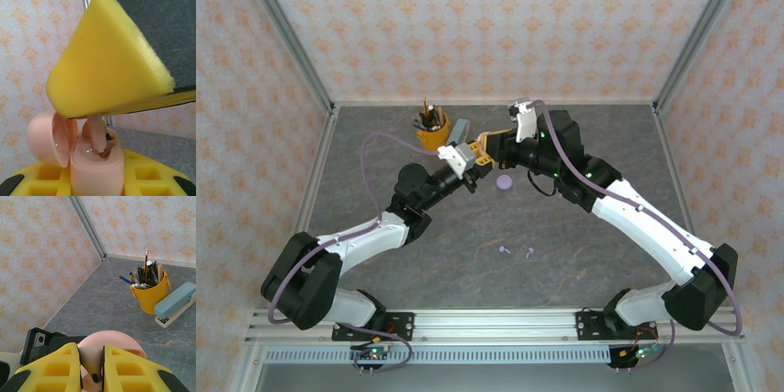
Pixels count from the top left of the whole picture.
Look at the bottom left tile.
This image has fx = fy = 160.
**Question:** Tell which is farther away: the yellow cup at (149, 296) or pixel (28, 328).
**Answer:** pixel (28, 328)

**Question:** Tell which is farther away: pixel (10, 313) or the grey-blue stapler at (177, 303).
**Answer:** pixel (10, 313)

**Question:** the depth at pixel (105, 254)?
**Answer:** 868 millimeters

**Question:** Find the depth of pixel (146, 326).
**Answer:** 472 millimeters

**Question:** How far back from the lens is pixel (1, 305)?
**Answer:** 607 millimeters

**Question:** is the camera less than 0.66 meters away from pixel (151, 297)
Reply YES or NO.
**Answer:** YES

